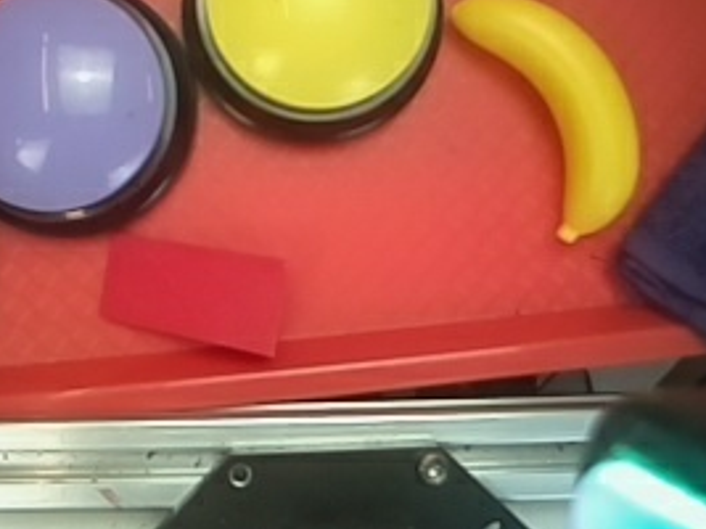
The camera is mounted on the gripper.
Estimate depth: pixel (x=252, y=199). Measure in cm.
I'd estimate 31.2 cm.
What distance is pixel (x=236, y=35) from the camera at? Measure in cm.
It's roughly 27.5 cm from the lens.
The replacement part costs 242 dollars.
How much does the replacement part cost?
The replacement part costs 242 dollars.
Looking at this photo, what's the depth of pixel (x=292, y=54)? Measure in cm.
Estimated at 27.6 cm.
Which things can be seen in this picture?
A purple dome button, a yellow dome button, a banana, a red rectangular piece, dark blue fabric, a red tray and a metal rail with a black plate are in view.
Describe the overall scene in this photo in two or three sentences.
A red tray holds two round domed buttons, one purple and one yellow, along with a yellow banana, a flat red rectangular piece and some folded dark blue fabric. Below the tray's edge is a silver metal rail with a black plate attached to it. A dark, blurry object with a glowing teal area pokes into the bottom right corner.
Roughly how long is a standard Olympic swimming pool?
50 metres
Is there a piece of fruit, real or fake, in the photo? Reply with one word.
Yes
